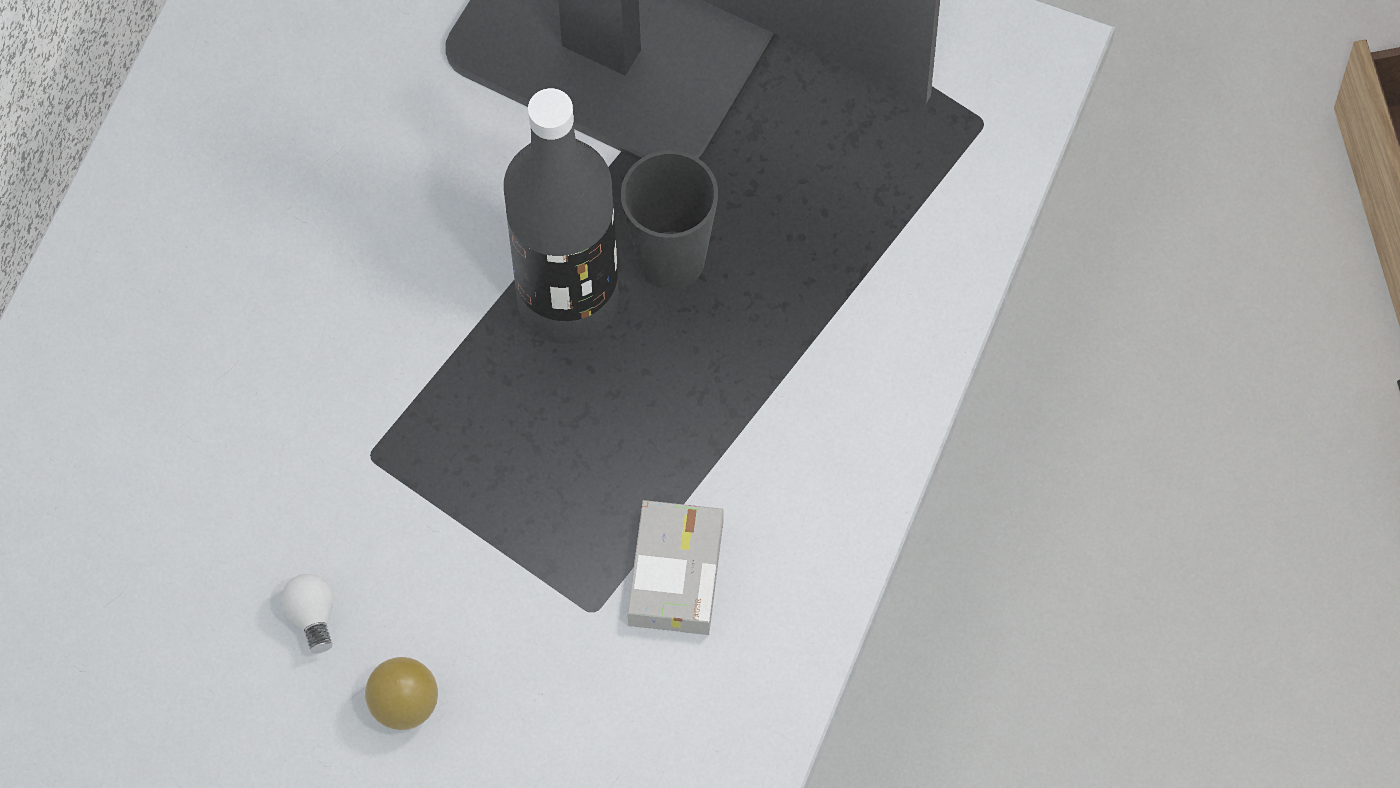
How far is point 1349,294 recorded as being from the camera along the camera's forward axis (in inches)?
143.18

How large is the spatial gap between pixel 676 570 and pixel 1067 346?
36.74 inches

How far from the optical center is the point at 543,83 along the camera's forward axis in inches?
116.19

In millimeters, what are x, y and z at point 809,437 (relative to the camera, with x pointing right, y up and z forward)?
(80, -32, 2844)

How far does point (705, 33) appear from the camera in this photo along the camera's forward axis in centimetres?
296.7

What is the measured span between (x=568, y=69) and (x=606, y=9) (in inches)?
3.83

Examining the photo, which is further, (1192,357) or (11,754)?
(1192,357)

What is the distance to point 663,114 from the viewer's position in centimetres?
294.0

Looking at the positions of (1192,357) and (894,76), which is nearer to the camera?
(894,76)

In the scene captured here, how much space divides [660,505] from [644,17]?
410 millimetres

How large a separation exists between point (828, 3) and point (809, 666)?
47.2 centimetres

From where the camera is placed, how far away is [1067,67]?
9.726ft

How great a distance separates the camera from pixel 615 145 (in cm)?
293.2

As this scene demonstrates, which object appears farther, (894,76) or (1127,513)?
(1127,513)

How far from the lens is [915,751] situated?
11.356ft

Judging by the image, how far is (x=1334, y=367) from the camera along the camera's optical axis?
3607 millimetres

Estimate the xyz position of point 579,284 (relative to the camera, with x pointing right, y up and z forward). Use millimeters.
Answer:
(-86, 79, 2786)
